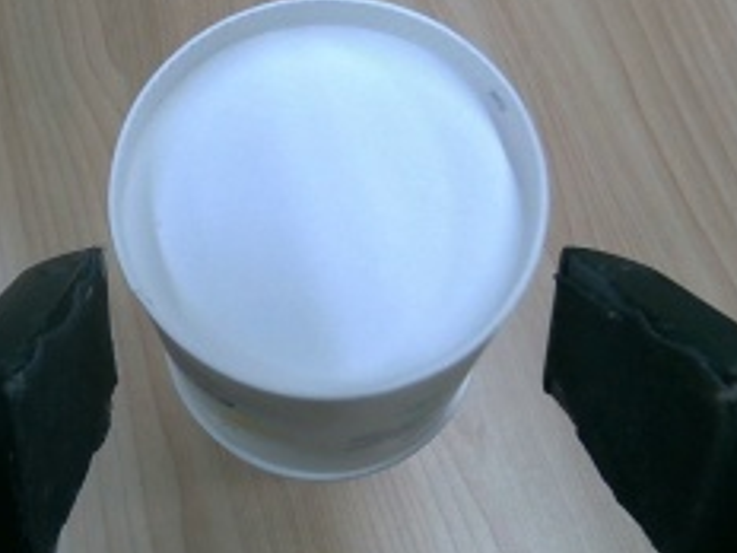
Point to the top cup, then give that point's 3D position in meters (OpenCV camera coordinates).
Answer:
[325,230], at (-0.008, -0.008, 0.116)

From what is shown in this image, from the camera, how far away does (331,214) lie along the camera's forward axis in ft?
0.383

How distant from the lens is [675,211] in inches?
11.46

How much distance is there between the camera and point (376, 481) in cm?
25.5

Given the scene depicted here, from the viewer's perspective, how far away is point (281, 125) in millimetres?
120

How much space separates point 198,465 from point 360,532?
2.48 inches

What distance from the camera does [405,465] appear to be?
257mm

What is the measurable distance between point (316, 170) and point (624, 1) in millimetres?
254

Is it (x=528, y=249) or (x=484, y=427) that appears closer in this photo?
(x=528, y=249)

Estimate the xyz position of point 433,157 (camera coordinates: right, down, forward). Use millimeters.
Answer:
(11, -21, 121)

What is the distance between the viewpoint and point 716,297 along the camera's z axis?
0.928 feet

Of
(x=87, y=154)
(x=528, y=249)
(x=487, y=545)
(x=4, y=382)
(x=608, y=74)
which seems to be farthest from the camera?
(x=608, y=74)

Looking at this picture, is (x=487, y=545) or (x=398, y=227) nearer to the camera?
(x=398, y=227)

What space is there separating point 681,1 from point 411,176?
259mm

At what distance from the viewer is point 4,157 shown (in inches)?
10.92

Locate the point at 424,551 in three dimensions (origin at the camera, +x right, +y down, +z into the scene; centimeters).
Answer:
(1.8, 9.6, 25.0)

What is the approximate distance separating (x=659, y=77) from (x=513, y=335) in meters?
0.131

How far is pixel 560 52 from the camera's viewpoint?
1.010 feet
